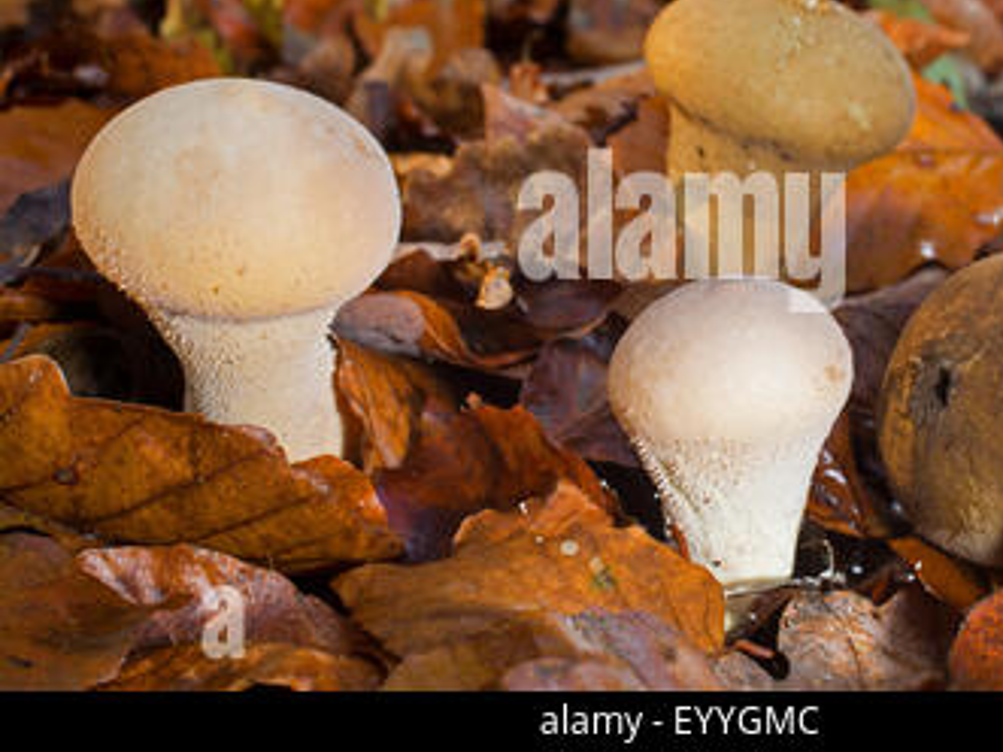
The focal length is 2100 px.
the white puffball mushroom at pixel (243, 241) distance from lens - 0.342 m
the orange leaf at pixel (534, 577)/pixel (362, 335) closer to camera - the orange leaf at pixel (534, 577)
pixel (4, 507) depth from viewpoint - 0.359 m
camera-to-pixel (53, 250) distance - 0.426 m
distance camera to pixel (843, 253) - 0.466 m
